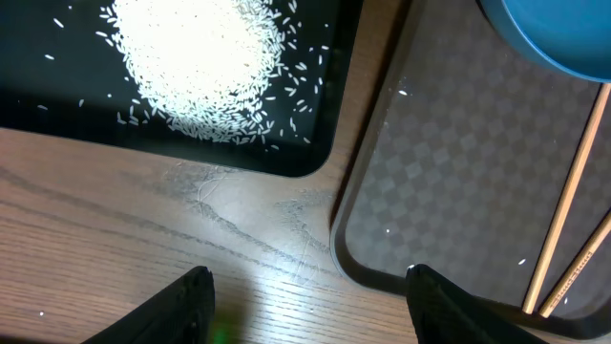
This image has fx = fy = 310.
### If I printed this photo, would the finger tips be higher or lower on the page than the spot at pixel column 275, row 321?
Higher.

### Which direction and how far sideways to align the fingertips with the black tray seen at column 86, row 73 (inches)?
Left by 6.2 in.

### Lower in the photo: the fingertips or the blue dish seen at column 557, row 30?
The fingertips.

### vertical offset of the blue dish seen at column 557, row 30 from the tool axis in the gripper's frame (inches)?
Up by 2.6 in.

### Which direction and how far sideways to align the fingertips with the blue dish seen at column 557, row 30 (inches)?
Right by 7.6 in.

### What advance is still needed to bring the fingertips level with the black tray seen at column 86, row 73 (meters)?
Approx. 0.157 m.

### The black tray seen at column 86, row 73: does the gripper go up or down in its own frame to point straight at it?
Up.

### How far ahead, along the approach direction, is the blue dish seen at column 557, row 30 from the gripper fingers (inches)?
Approx. 7.5 in.

